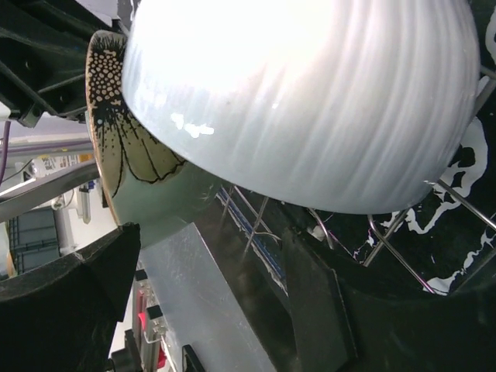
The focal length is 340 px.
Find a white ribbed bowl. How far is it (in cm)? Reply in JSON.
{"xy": [306, 94], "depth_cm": 7.3}
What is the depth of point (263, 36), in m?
0.074
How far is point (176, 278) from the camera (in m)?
0.606
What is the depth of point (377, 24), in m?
0.072
